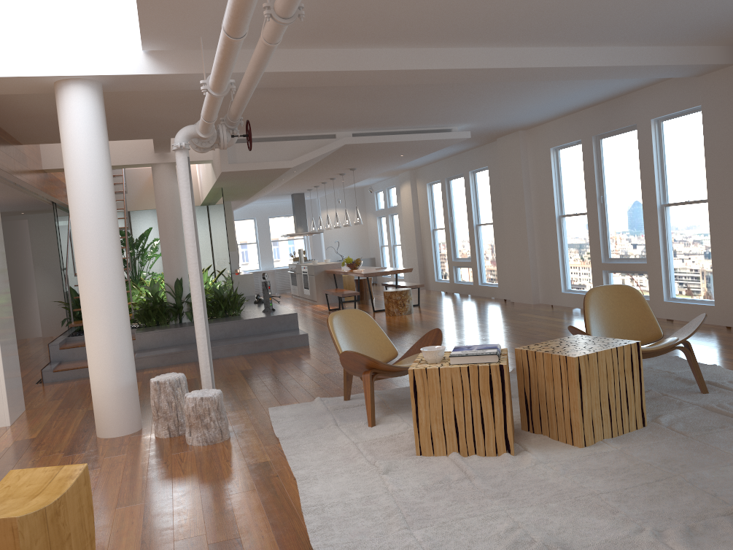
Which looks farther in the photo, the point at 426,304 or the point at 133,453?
the point at 426,304

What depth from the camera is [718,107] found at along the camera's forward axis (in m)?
6.58

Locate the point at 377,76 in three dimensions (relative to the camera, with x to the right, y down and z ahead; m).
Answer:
(0.09, -1.67, 5.45)

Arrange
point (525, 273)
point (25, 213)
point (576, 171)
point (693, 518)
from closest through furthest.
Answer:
point (693, 518) → point (576, 171) → point (525, 273) → point (25, 213)

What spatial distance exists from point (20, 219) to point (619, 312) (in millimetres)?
11347

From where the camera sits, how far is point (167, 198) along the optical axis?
29.1ft

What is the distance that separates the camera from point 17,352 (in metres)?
5.97

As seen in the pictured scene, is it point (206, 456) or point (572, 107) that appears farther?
point (572, 107)

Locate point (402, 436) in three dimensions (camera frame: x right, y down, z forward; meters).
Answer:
(0.23, 1.02, 4.08)

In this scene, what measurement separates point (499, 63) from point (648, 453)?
11.5ft

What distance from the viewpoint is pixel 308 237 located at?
60.3ft

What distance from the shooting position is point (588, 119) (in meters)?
8.55

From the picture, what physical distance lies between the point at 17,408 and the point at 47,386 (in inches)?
56.0

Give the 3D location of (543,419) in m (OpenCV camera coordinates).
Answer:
(1.05, 0.86, 3.85)

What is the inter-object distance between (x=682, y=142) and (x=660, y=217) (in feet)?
2.89

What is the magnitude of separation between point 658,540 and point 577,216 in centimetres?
717

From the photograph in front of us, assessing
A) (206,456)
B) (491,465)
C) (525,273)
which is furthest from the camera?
(525,273)

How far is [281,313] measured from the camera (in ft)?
29.2

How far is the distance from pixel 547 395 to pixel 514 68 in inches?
122

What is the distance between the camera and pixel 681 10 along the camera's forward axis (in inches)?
197

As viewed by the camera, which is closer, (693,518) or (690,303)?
(693,518)

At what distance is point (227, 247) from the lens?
9900 mm

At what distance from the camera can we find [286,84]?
5.42m
